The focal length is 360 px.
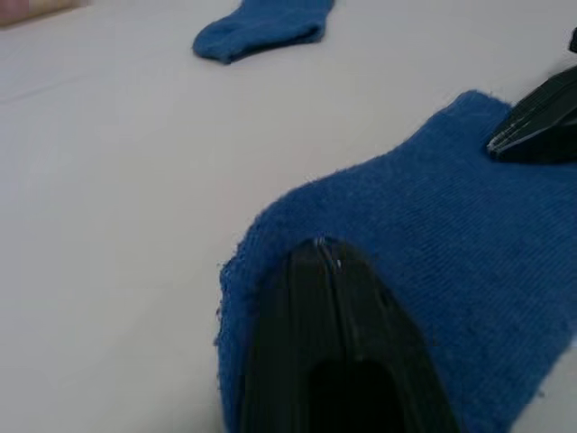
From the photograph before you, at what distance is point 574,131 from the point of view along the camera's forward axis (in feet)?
0.388

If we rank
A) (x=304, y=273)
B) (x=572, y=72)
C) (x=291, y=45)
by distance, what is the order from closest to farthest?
(x=304, y=273) → (x=572, y=72) → (x=291, y=45)

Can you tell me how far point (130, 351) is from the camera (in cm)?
9.4

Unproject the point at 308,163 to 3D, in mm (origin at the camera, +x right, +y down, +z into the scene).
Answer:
(9, -20, 142)

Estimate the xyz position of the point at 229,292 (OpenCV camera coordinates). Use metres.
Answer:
(-0.015, 0.020, 0.089)

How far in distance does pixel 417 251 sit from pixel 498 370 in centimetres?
3.4

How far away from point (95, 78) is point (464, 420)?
25.6 centimetres

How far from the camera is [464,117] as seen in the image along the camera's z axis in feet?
0.466

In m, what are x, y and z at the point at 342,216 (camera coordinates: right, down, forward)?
(0.017, 0.001, 0.109)

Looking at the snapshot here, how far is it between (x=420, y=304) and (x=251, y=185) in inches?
2.92

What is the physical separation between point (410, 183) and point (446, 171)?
0.015 meters

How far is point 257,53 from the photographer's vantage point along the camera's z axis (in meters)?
0.230

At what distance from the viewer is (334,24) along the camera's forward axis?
0.254m

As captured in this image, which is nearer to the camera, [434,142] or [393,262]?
[393,262]

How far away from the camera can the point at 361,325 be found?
0.062 m

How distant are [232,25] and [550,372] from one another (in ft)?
0.858

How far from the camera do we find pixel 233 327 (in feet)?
0.271

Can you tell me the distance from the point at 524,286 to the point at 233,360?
0.252ft

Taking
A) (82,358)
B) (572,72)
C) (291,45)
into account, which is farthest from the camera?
(291,45)

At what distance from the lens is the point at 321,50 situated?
22.4 cm

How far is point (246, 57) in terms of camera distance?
226mm

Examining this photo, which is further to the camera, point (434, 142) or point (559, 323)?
point (434, 142)
